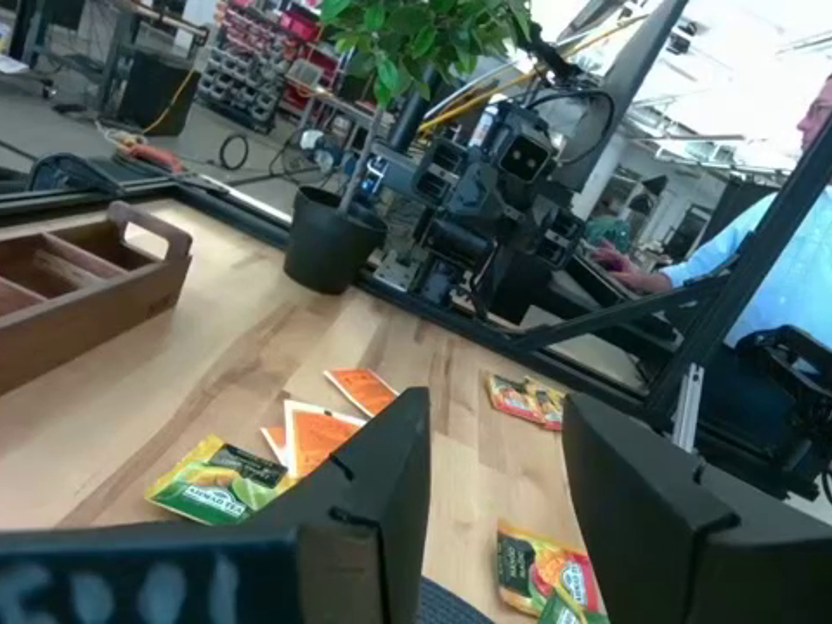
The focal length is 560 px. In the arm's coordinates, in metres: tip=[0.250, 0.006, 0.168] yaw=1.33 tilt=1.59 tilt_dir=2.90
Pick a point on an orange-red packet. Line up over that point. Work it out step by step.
Orange-red packet: pixel (357, 382)
Going straight down, the gripper lands: below the picture
Gap right in the picture: about -0.014 m
Gap up in the picture: about 0.365 m
Picture right, in the arm's axes = (cos(yaw), sin(yaw)) = (cos(1.33), sin(1.33)) = (0.238, 0.971)
Picture up, in the arm's axes = (-sin(yaw), cos(yaw)) = (-0.971, 0.238)
Move = gap right * picture right + gap up * picture up = -0.014 * (0.238, 0.971) + 0.365 * (-0.971, 0.238) = (-0.358, 0.073) m
New position = tip + move = (0.250, 0.006) + (-0.358, 0.073) = (-0.108, 0.079) m
Length of the move = sqrt((-0.358)^2 + 0.073^2) = 0.365 m
Lined up before the move (within 0.02 m)? 0.365 >= 0.02, so no
